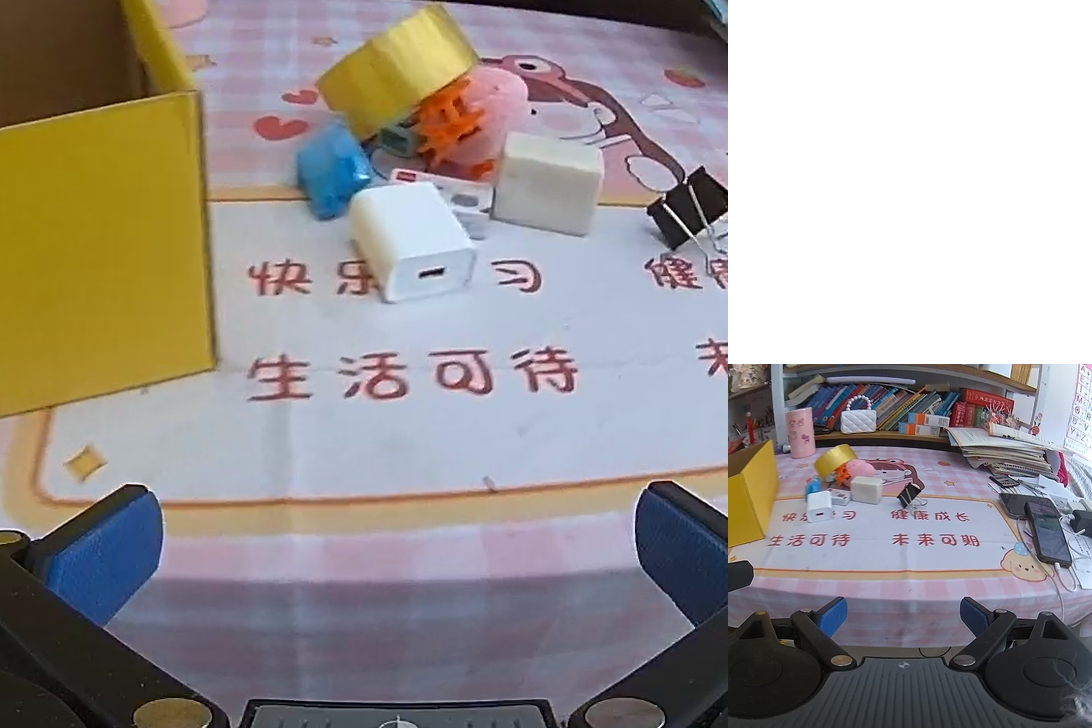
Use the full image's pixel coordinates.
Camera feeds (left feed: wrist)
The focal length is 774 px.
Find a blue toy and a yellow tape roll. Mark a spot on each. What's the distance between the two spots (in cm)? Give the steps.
Blue toy: at (333, 179), depth ≈ 37.8 cm
Yellow tape roll: at (395, 68), depth ≈ 39.0 cm
Gap across the image ≈ 6.8 cm
Depth gap = 39.0 - 37.8 = 1.2 cm
Total distance = √(gap across the image² + depth gap²) = √(6.8² + 1.2²) = 6.9 cm
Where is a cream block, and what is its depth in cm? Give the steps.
Position in the image: (547, 184)
Edge pixels: (495, 172), (601, 194)
Apparent size = √((601 - 495)² + (194 - 172)²) = 108 px
Actual size ≈ 5.5 cm
Depth = focal length · actual size / apparent size = 774 · 5.5 / 108 = 39.4 cm
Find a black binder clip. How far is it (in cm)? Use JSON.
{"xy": [687, 208], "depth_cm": 38.6}
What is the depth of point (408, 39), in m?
0.389
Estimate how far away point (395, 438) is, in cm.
28.2
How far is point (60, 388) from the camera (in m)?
0.268
